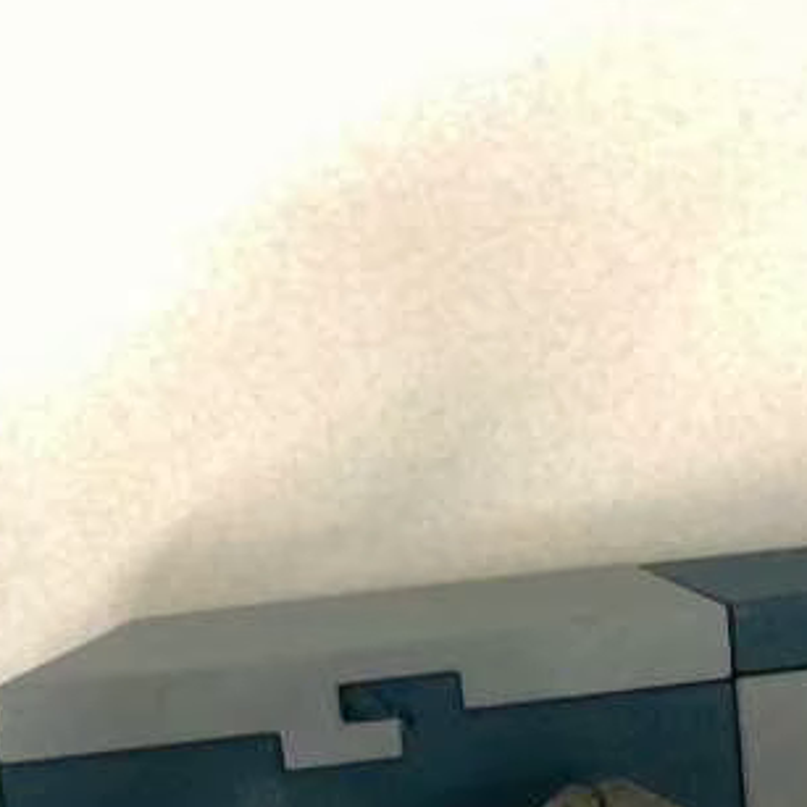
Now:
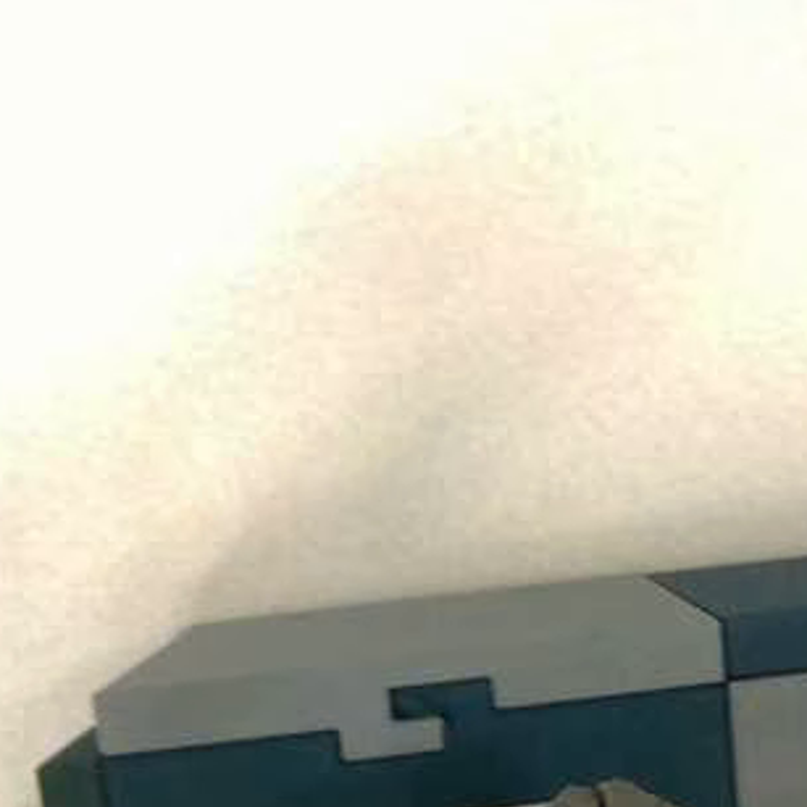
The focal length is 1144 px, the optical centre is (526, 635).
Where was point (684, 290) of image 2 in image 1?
[681, 251]
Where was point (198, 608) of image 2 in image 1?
[139, 602]
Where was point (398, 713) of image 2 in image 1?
[350, 714]
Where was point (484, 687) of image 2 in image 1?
[452, 683]
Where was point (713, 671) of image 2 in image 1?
[718, 666]
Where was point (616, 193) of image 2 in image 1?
[605, 143]
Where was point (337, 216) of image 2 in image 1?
[296, 166]
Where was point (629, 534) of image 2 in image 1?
[619, 522]
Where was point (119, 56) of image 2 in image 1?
out of view
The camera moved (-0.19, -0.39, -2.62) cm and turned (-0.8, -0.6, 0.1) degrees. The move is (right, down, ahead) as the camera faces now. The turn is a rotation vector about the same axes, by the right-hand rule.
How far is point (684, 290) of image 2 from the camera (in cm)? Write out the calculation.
In image 1: (681, 251)
Lens distortion: small
Without the rotation = (681, 251) rotated by (0.8, 0.6, -0.1) degrees = (693, 232)
Shift in y = 232 − 290 = -58 px
Pixels from centre = 232 − 635 = -403 px
Depth = (focal length × move down − pixels from centre × move ahead) ÷ shift = (1144 × (-0.39) − (-403) × (-2.62)) ÷ (-58) = (-446.16 − 1055.86) ÷ (-58) = -1502.02 ÷ (-58) = 25.9 cm
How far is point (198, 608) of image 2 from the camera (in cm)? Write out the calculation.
In image 1: (139, 602)
Lens distortion: small
Without the rotation = (139, 602) rotated by (0.8, 0.6, -0.1) degrees = (152, 587)
Shift in x = 152 − 198 = -46 px
Pixels from centre = 152 − 526 = -374 px
Depth = (focal length × move right − pixels from centre × move ahead) ÷ shift = (1144 × (-0.19) − (-374) × (-2.62)) ÷ (-46) = (-217.36 − 979.88) ÷ (-46) = -1197.24 ÷ (-46) = 26.0 cm
